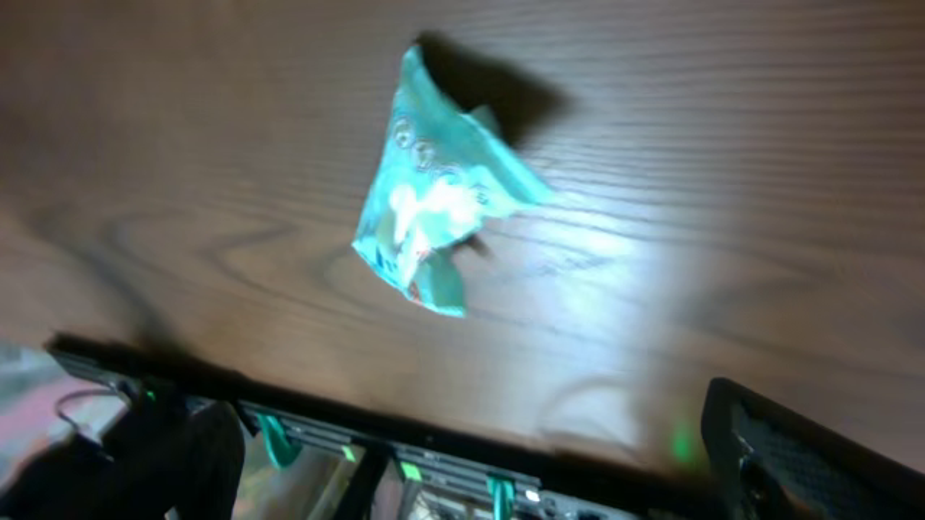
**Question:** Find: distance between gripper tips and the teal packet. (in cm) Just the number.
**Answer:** 11.3

